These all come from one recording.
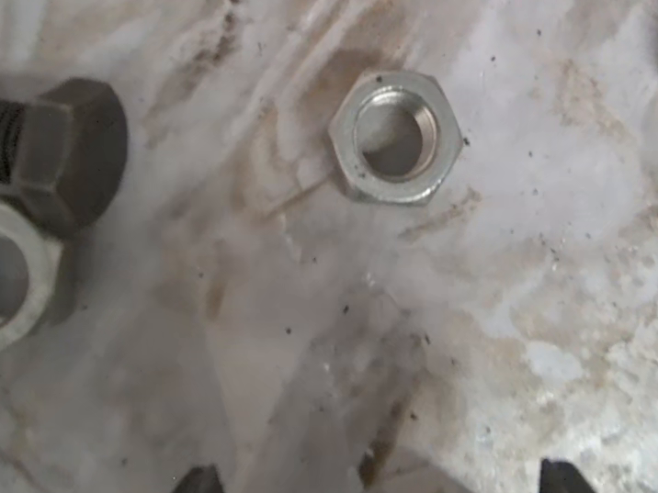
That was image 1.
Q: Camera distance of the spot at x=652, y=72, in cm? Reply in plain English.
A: Maybe 12.7cm.
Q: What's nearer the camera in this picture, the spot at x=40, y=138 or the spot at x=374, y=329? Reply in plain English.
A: The spot at x=40, y=138 is the nearer one.
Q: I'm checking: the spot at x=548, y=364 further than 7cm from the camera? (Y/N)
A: Y.
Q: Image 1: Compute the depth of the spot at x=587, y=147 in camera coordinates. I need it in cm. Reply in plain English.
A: Its depth is about 12.7cm.
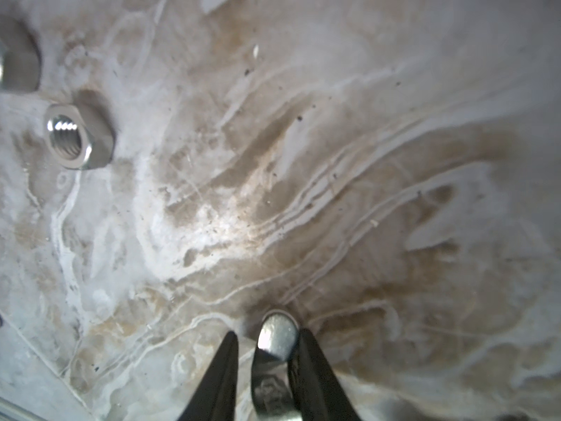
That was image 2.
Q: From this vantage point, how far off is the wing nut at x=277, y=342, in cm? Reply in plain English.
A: 9.4cm or so.
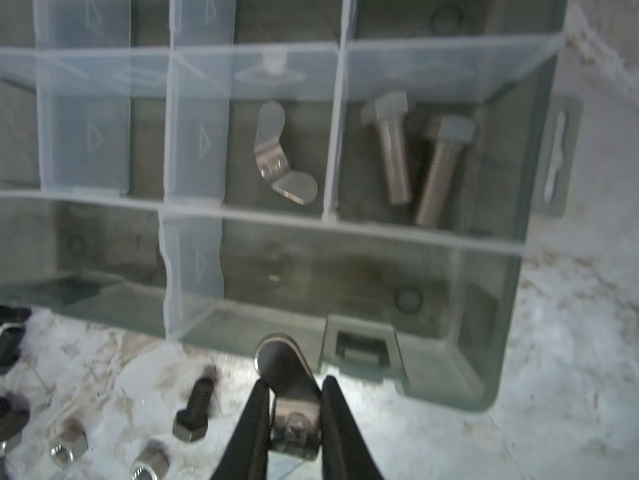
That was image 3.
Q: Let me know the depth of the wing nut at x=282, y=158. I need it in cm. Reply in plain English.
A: Somewhere near 15.1cm.
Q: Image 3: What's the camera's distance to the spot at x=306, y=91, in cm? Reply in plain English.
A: 14.3cm or so.
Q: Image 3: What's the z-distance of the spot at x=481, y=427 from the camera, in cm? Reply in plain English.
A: Looks like 16.6cm.
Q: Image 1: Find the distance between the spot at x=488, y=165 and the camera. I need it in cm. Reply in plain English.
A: Around 12.6cm.
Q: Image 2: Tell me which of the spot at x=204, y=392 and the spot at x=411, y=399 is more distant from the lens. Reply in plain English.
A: The spot at x=411, y=399 is the farther one.
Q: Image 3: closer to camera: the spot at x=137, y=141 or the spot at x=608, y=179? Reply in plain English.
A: The spot at x=608, y=179.
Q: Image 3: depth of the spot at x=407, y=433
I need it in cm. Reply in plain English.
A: About 17.2cm from the camera.
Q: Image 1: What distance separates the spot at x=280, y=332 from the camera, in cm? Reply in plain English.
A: It's roughly 12.5cm from the lens.
